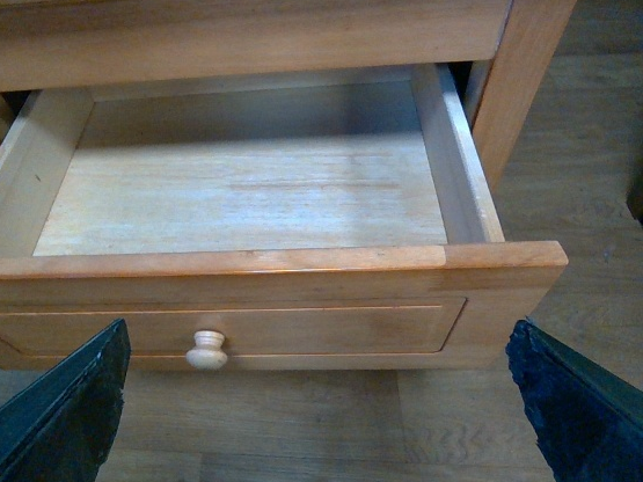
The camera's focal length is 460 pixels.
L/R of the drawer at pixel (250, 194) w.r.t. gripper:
left
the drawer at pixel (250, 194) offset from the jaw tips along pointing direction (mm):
275
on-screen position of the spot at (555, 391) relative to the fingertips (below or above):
below
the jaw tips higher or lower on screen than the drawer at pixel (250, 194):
lower
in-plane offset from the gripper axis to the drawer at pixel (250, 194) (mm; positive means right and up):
[-27, -100]
